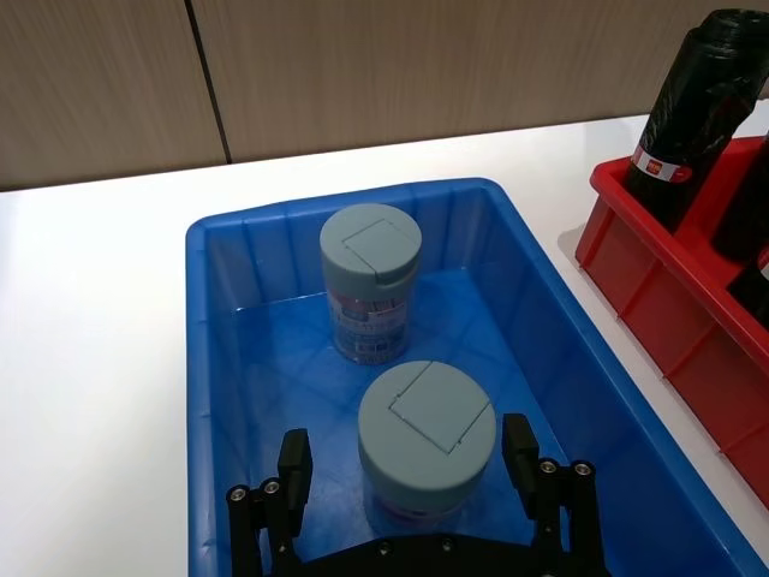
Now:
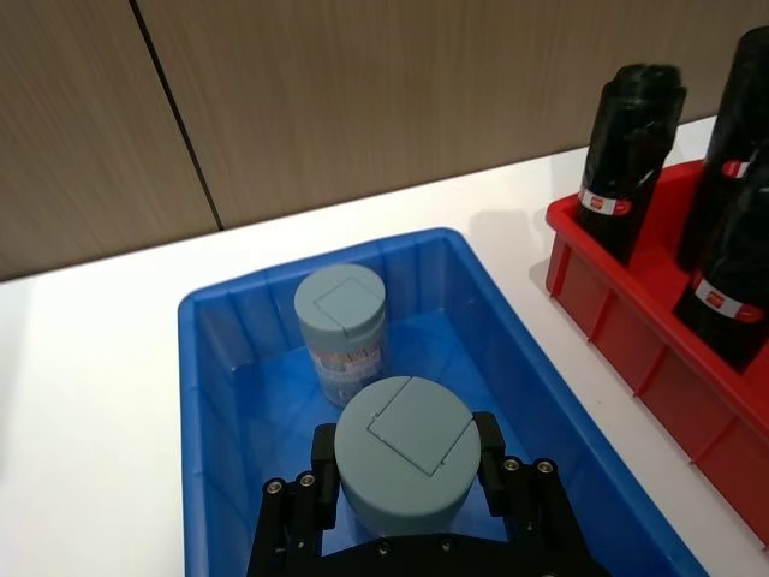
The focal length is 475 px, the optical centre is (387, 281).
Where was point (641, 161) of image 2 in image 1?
[717, 123]
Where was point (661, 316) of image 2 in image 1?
[715, 294]
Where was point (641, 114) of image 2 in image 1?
[728, 67]
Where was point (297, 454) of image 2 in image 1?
[304, 409]
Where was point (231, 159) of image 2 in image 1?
[248, 84]
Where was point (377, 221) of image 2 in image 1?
[399, 171]
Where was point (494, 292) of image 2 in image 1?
[536, 251]
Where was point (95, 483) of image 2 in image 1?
[81, 417]
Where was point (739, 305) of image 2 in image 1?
out of view
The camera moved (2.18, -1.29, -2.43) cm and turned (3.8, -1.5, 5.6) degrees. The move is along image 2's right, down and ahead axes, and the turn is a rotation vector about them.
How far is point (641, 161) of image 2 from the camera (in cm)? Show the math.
Match in image 1: (717, 123)
Lens distortion: small
With the camera's turn undone = (717, 123) rotated by (-3.8, 1.5, -5.6) degrees = (713, 123)
Shift in x = 713 - 641 = 72 px
Pixels from centre = 713 - 387 = 326 px
Depth = (focal length × move right - pixels from centre × move ahead) / shift = (475 × 2.18 - 326 × (-2.43)) / 72 = (1035.5 - (-792.18)) / 72 = 1827.68 / 72 = 25.4 cm
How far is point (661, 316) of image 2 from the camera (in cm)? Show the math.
Match in image 1: (715, 294)
Lens distortion: small
With the camera's turn undone = (715, 294) rotated by (-3.8, 1.5, -5.6) degrees = (736, 293)
Shift in x = 736 - 661 = 75 px
Pixels from centre = 736 - 387 = 349 px
Depth = (focal length × move right - pixels from centre × move ahead) / shift = (475 × 2.18 - 349 × (-2.43)) / 75 = (1035.5 - (-848.07)) / 75 = 1883.57 / 75 = 25.1 cm
